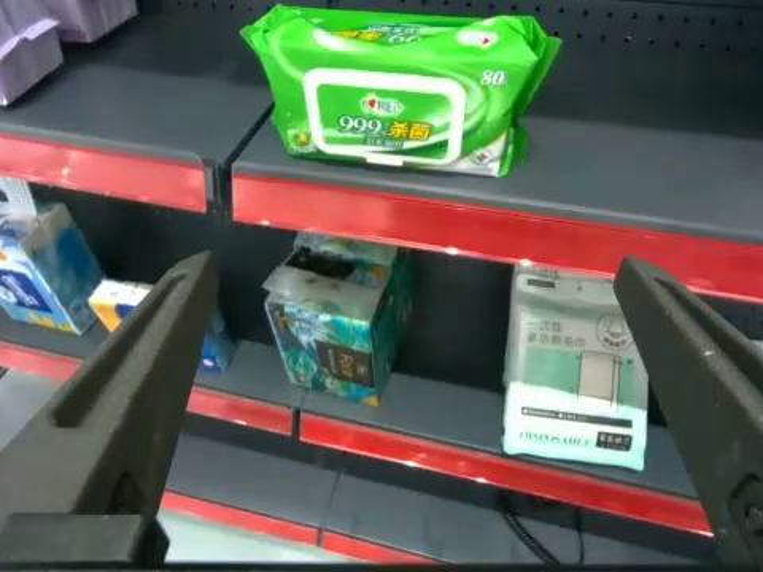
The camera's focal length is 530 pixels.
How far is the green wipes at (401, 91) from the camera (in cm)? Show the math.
Physical span: about 18.8 cm
Endpoints: (268, 85), (533, 97)
Span in pixels = sqrt((533 - 268)^2 + (97 - 85)^2) = 265 px
Depth = focal length * physical span / span in pixels = 530 * 18.8 / 265 = 37.6 cm
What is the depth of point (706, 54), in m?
0.535
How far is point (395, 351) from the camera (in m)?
0.737
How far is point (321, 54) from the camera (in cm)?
35.5
